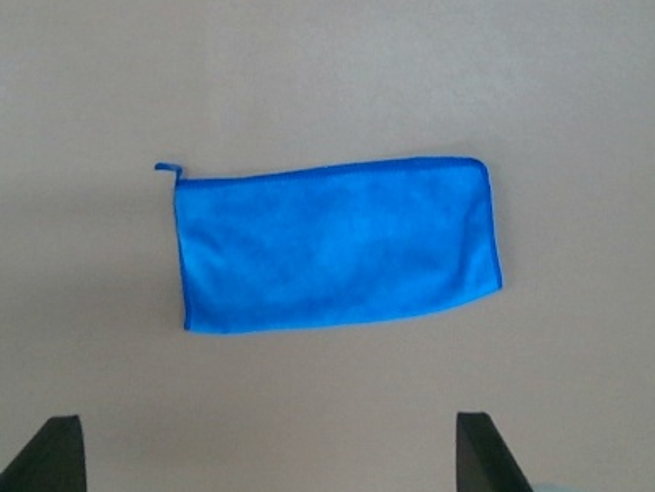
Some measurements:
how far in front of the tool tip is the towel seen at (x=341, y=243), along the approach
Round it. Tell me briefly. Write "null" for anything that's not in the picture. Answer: About 17 inches along the axis.
